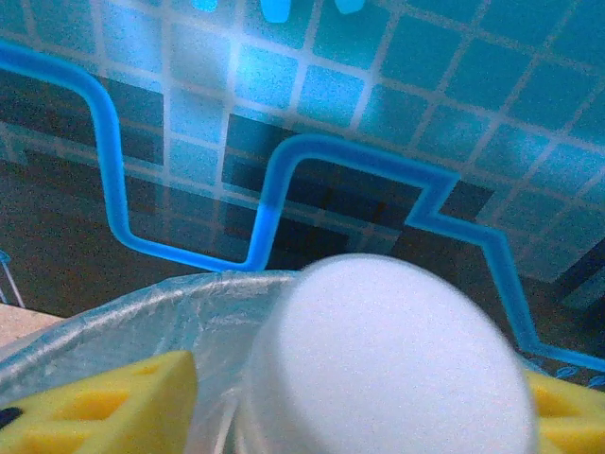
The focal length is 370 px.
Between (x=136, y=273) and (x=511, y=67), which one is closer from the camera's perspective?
(x=511, y=67)

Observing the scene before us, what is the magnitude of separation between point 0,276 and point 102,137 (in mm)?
233

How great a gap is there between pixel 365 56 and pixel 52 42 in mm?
175

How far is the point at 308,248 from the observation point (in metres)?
0.290

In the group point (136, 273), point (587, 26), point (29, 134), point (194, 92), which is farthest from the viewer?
point (136, 273)

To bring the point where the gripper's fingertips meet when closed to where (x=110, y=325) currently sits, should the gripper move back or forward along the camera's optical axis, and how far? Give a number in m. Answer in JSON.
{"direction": "forward", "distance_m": 0.031}

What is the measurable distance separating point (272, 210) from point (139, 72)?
0.120m

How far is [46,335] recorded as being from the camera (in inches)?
4.55

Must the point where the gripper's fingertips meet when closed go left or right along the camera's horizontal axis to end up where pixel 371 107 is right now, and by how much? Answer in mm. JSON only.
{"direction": "right", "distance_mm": 37}

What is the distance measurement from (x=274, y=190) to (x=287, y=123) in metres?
0.051

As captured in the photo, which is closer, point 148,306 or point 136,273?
point 148,306

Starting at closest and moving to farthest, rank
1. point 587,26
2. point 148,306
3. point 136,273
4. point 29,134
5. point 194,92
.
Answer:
point 148,306 < point 587,26 < point 194,92 < point 29,134 < point 136,273

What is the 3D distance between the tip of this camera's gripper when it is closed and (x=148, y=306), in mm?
68

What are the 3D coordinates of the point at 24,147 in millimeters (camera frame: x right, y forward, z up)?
(-196, 257, 59)

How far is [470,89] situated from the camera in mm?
197

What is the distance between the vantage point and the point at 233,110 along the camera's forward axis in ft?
0.726

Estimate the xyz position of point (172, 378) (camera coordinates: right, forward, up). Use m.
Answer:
(-0.028, 0.077, -0.031)

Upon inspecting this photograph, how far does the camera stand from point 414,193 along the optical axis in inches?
9.67

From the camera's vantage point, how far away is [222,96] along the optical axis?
0.216 metres

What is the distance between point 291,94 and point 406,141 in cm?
7.4

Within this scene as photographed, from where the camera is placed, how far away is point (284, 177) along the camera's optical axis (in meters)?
0.250

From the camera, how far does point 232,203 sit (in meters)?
0.270

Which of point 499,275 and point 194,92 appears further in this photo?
point 499,275

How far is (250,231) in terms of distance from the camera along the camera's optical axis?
28.6cm

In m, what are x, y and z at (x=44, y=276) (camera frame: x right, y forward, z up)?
(-0.252, 0.357, -0.045)

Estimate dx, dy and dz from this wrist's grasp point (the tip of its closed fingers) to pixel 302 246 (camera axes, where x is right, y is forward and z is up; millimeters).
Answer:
(-2, 197, 22)

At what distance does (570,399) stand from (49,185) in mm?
328
